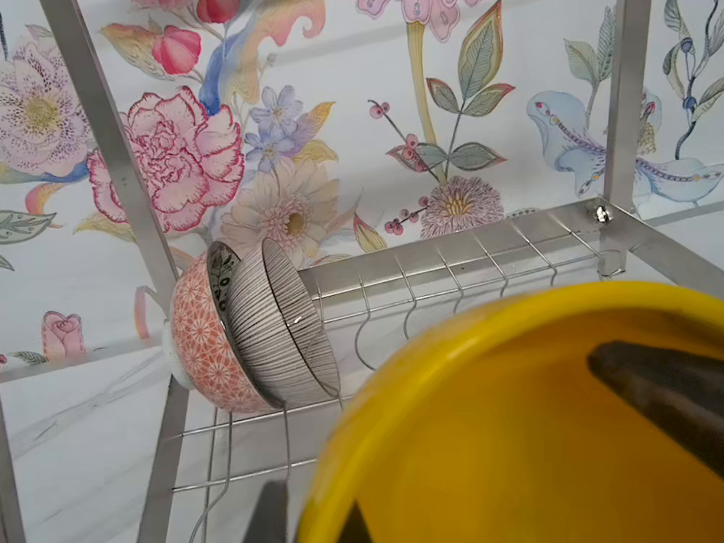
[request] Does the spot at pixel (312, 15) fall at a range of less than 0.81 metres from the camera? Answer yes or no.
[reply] Yes.
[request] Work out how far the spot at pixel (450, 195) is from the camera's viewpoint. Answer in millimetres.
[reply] 527 millimetres.
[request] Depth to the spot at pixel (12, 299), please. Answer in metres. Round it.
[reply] 0.48 metres.
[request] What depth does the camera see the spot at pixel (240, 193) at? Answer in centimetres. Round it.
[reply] 48 centimetres.
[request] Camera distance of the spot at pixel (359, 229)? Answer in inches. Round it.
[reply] 20 inches.
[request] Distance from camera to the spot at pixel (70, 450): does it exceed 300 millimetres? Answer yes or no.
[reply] Yes.
